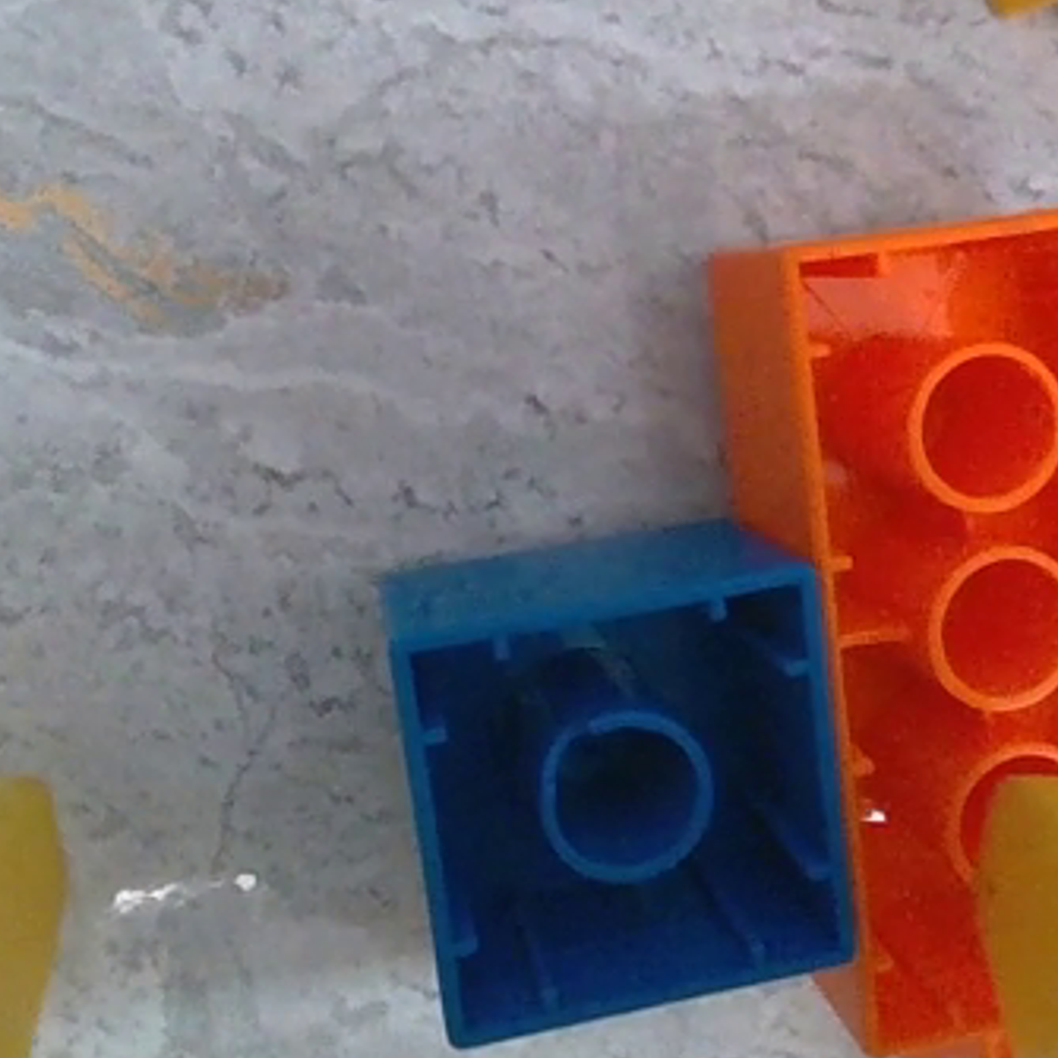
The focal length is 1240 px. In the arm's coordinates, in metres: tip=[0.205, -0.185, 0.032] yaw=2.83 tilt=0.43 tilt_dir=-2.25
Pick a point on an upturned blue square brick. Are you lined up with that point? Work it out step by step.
Upturned blue square brick: pixel (626, 775)
Where the gripper would land: (497, 792)
Error right in the image ≈ 0.010 m
Error up in the image ≈ 0.003 m
Image right, in the arm's axes = (cos(yaw), sin(yaw)) = (cos(2.83), sin(2.83)) = (-0.952, 0.307)
Image up, in the arm's axes = (-sin(yaw), cos(yaw)) = (-0.307, -0.952)
Move = error right × image right + error up × image up = 0.010 × (-0.952, 0.307) + 0.003 × (-0.307, -0.952) = (-0.010, 0.000) m
New position = tip + move = (0.205, -0.185) + (-0.010, 0.000) = (0.195, -0.185) m
Distance to move = √((-0.010)² + 0.000²) = 0.010 m
Lined up (within 0.02 m)? 0.010 < 0.02, so yes
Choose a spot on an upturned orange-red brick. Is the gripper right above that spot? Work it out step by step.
Upturned orange-red brick: pixel (993, 598)
Where the gripper would land: (497, 792)
Error right in the image ≈ 0.040 m
Error up in the image ≈ 0.017 m
Image right, in the arm's axes = (cos(yaw), sin(yaw)) = (cos(2.83), sin(2.83)) = (-0.952, 0.307)
Image up, in the arm's axes = (-sin(yaw), cos(yaw)) = (-0.307, -0.952)
Move = error right × image right + error up × image up = 0.040 × (-0.952, 0.307) + 0.017 × (-0.307, -0.952) = (-0.043, -0.004) m
New position = tip + move = (0.205, -0.185) + (-0.043, -0.004) = (0.162, -0.189) m
Distance to move = √((-0.043)² + (-0.004)²) = 0.043 m
Lined up (within 0.02 m)? 0.043 ≥ 0.02, so no
